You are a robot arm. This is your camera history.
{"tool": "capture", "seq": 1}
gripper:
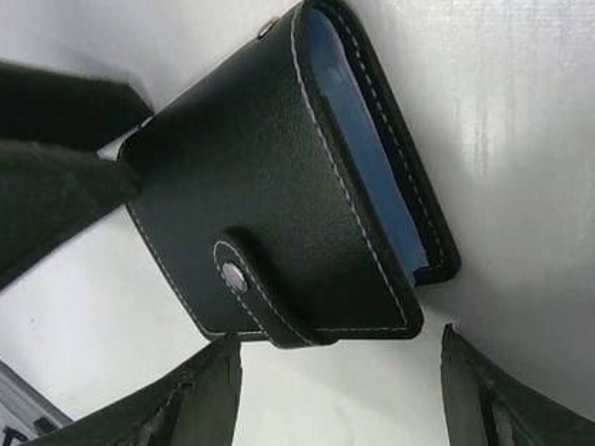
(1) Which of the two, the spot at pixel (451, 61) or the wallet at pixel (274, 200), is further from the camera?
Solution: The wallet at pixel (274, 200)
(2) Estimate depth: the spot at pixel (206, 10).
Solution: 16.4 cm
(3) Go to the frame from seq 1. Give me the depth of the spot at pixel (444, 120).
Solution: 12.2 cm
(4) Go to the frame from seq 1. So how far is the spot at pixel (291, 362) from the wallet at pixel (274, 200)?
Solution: 8.5 cm
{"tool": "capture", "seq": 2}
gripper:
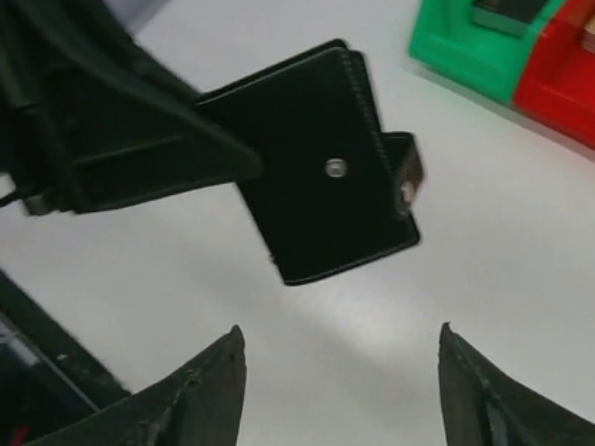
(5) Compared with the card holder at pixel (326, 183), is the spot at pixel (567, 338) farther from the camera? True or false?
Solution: True
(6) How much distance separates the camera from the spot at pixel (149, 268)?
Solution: 58.2 cm
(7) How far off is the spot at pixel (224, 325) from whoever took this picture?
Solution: 53.1 cm
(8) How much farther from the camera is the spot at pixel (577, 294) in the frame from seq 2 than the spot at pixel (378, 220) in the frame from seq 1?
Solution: 33.0 cm
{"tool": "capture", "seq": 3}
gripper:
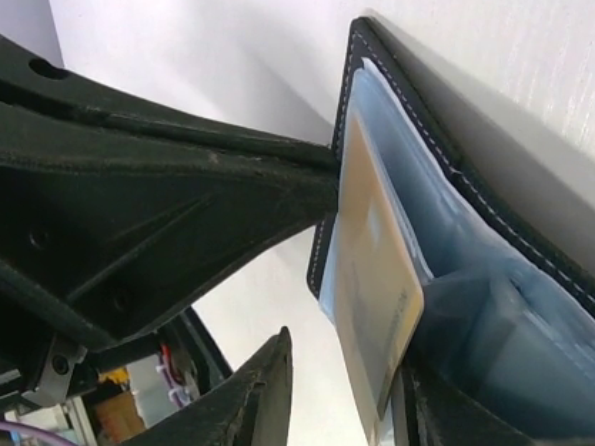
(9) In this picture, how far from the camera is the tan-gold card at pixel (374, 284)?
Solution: 13.1 cm
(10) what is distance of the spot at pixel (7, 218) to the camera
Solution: 14.4 cm
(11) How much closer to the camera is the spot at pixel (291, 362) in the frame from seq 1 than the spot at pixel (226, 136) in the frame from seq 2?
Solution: 5.5 cm
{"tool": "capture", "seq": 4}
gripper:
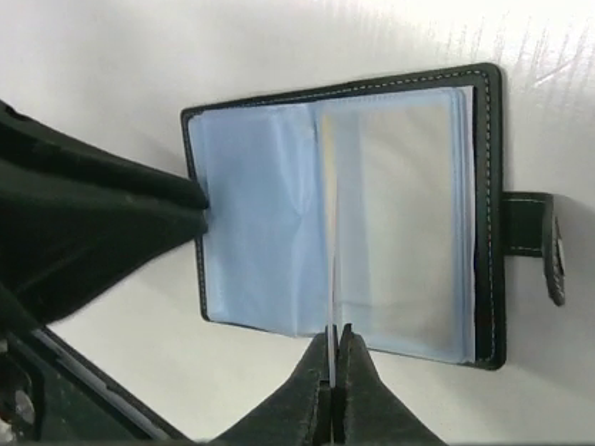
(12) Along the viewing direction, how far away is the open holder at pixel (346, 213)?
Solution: 21.6 cm
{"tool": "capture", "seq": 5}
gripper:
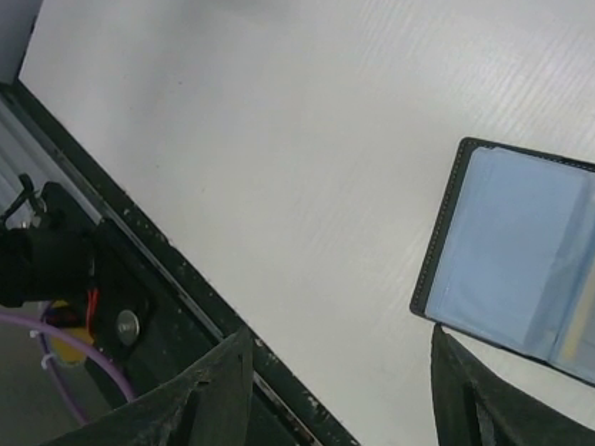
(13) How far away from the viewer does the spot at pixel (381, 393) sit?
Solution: 32.9 cm
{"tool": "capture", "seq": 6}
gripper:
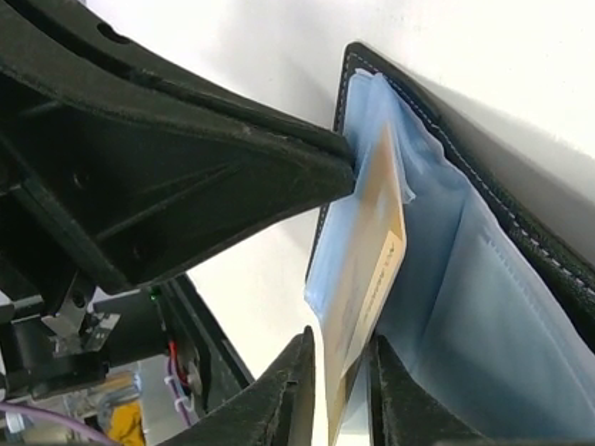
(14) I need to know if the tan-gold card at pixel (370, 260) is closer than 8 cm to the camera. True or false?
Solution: False
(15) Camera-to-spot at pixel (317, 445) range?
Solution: 28.1 cm
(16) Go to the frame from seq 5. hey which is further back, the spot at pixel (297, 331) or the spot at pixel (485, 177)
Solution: The spot at pixel (297, 331)
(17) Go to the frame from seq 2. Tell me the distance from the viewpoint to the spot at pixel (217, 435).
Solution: 11.9 cm
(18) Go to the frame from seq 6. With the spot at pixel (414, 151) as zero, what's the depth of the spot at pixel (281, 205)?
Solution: 4.3 cm
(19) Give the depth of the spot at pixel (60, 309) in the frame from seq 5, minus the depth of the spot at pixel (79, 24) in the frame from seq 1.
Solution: 34.1 cm
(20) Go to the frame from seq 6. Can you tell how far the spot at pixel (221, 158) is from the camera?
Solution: 16.7 cm
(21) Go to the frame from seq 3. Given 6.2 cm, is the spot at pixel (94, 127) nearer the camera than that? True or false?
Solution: False
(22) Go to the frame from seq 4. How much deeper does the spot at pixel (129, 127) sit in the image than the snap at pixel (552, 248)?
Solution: 14.5 cm
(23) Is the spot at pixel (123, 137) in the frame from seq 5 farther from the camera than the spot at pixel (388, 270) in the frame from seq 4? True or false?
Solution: True
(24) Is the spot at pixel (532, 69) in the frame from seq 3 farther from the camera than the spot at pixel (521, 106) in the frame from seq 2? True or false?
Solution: False
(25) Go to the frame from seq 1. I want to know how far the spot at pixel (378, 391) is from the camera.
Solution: 17.2 cm
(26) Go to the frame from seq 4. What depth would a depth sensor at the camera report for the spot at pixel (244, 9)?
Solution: 24.2 cm
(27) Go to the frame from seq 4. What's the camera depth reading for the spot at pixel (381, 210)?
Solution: 20.5 cm
